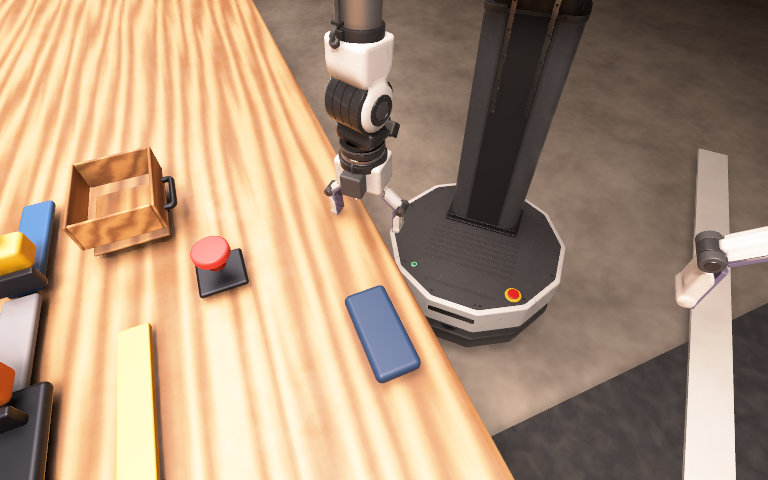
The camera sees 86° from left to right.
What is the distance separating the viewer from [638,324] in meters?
1.414

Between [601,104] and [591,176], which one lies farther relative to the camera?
[601,104]

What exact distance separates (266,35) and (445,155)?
1.093 metres

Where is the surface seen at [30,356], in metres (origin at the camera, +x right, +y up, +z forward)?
(-0.441, -0.145, 0.513)

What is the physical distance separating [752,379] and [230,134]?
1.645 metres

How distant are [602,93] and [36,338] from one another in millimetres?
2684

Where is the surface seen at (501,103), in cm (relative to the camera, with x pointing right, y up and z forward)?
(29.6, 34.4, 103.5)

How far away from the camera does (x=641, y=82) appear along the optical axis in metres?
2.434

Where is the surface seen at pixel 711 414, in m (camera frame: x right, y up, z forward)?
(0.950, -0.506, 1.192)

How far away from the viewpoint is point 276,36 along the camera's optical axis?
2902 mm

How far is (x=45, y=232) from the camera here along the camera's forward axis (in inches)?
25.25

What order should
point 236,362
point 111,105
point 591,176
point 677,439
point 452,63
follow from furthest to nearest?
point 452,63 → point 591,176 → point 677,439 → point 111,105 → point 236,362

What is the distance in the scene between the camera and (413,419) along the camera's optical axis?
47.8 cm

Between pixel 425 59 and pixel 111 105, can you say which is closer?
pixel 111 105

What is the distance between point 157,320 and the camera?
56.7 centimetres

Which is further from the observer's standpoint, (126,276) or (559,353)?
(559,353)

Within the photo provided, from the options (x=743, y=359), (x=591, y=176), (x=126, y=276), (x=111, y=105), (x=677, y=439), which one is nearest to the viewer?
(x=126, y=276)

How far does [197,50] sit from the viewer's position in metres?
1.087

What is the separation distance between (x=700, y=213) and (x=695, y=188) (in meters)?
0.204

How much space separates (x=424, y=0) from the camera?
10.777ft

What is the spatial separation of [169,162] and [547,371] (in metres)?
1.212

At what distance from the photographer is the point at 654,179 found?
6.191 feet

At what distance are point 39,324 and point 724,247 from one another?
76.2 centimetres
